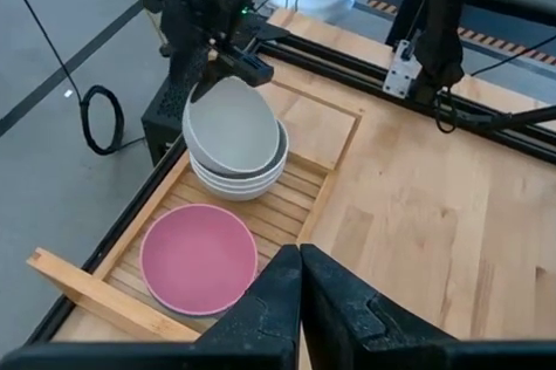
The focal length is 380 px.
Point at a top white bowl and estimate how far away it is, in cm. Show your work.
Position in the image: (230, 123)
Edge pixels: (192, 153), (269, 108)
Size in the image = √((269 - 192)² + (153 - 108)²) = 89 px
True size ≈ 13.8 cm
Depth = focal length · true size / size in the image = 380 · 13.8 / 89 = 58.9 cm
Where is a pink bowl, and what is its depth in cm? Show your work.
Position in the image: (198, 249)
Edge pixels: (157, 299), (238, 219)
Size in the image = √((238 - 157)² + (299 - 219)²) = 114 px
True size ≈ 15.0 cm
Depth = focal length · true size / size in the image = 380 · 15.0 / 114 = 50.0 cm
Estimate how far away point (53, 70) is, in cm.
185.8
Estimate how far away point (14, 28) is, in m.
1.982
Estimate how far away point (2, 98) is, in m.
1.740
